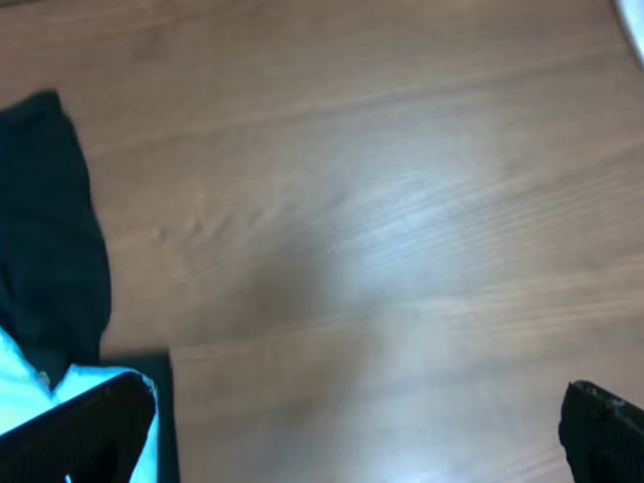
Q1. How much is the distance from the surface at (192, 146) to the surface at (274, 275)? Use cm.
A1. 15.4 cm

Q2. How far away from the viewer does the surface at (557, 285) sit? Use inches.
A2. 16.5 in

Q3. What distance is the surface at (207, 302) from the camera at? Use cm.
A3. 43.7 cm

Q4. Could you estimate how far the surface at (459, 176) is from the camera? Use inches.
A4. 17.1 in

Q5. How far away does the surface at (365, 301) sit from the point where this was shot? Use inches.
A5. 16.9 in

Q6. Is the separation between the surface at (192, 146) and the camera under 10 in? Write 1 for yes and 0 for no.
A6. 0

